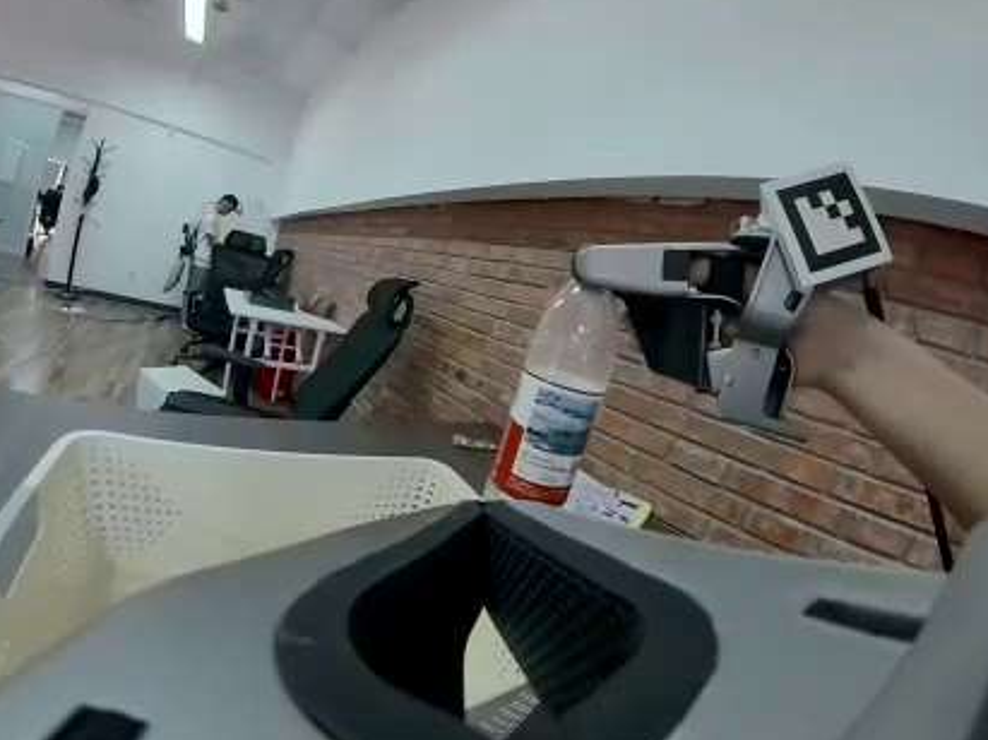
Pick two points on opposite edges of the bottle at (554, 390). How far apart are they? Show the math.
True size ≈ 6.3 cm
Edges: (517, 380), (600, 404)
Apparent size = √((600 - 517)² + (404 - 380)²) = 86 px
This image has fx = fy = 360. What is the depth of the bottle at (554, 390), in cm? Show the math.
Depth = focal length · true size / apparent size = 360 · 6.3 / 86 = 26.4 cm
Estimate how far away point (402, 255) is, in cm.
162.2
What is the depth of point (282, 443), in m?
0.563
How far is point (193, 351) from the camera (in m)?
2.744
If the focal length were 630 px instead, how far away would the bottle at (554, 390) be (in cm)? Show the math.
Depth = focal length · true size / apparent size = 630 · 6.3 / 86 = 46.2 cm
